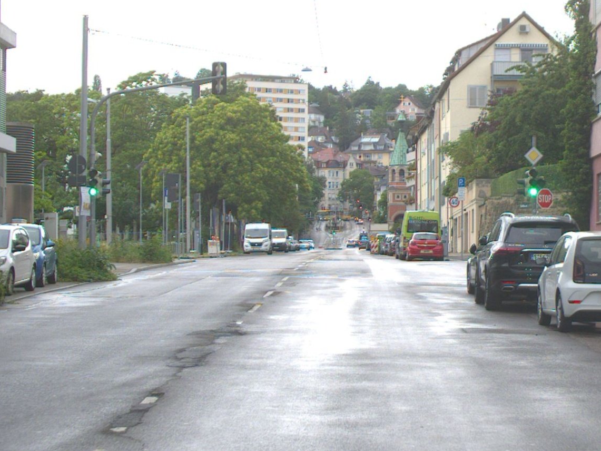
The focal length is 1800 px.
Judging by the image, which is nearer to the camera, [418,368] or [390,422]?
[390,422]

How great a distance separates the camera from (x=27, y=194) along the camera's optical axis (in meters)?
72.6

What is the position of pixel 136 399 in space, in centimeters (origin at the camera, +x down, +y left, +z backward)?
(151, 143, -1577)

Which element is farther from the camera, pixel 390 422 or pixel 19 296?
pixel 19 296

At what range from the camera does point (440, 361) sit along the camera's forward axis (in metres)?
20.3

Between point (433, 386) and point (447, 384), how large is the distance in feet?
0.81

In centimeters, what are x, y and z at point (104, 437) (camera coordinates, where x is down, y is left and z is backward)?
(153, 142, -1314)

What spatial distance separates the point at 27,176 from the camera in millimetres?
72763

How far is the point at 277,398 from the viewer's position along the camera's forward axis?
1601 cm

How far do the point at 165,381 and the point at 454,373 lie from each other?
3.07 meters

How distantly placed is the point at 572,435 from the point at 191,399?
3765mm

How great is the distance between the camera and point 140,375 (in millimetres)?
18401

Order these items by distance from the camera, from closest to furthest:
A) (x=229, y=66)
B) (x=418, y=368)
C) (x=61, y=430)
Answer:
(x=61, y=430)
(x=418, y=368)
(x=229, y=66)

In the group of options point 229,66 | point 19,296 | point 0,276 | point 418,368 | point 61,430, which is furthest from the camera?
point 229,66

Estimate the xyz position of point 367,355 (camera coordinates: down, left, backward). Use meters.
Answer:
(1.51, -0.78, -21.08)

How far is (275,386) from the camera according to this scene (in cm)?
1714

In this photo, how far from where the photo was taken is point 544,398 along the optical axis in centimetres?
1611

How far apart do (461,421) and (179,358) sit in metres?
6.67

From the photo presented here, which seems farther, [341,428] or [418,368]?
[418,368]

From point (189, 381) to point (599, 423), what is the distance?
4.81 m

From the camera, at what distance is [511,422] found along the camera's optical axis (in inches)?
572

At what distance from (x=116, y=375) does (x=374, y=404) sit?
3.81m

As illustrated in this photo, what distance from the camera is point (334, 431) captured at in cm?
1343
